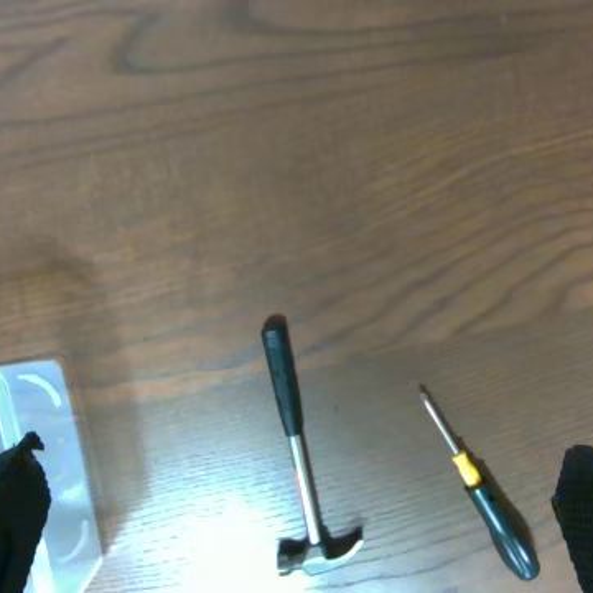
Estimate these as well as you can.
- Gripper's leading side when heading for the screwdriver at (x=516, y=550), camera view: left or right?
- right
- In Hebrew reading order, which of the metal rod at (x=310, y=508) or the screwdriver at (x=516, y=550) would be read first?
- the screwdriver
